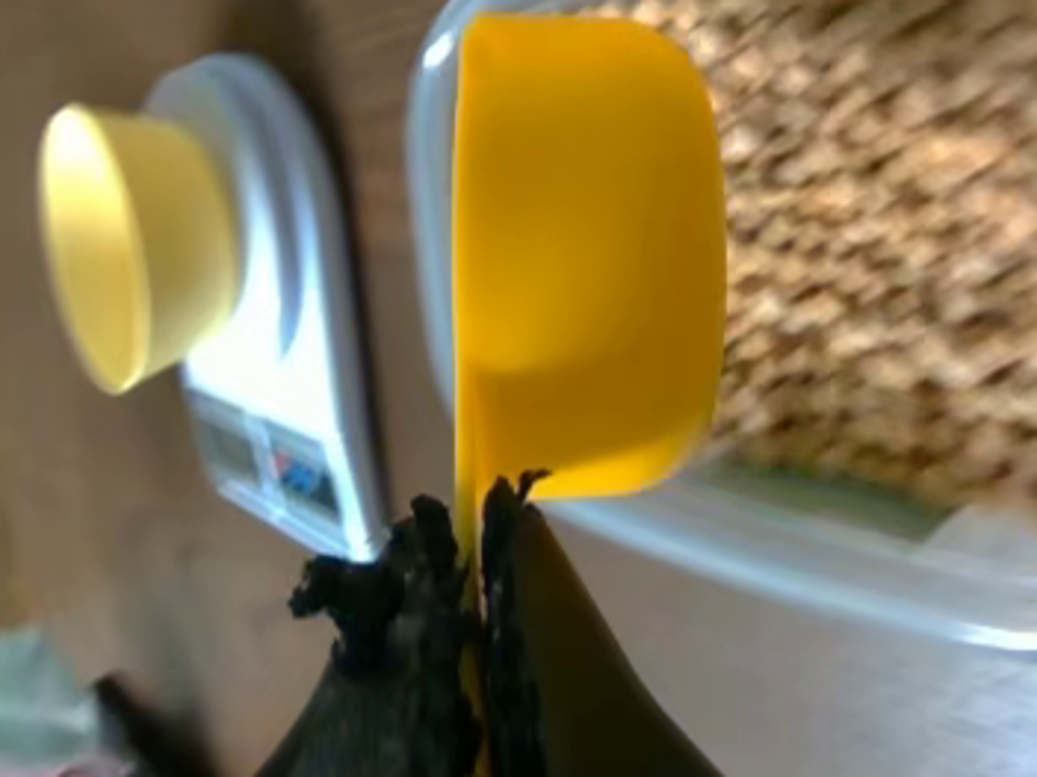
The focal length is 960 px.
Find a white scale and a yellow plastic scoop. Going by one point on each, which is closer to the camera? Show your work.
White scale: pixel (270, 373), depth ≈ 42.3 cm
Yellow plastic scoop: pixel (586, 163), depth ≈ 10.8 cm
Compare the depths: 10.8 < 42.3
Closer to the camera: yellow plastic scoop
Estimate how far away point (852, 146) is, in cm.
16.9
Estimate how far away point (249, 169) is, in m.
0.376
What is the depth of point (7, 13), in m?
0.758
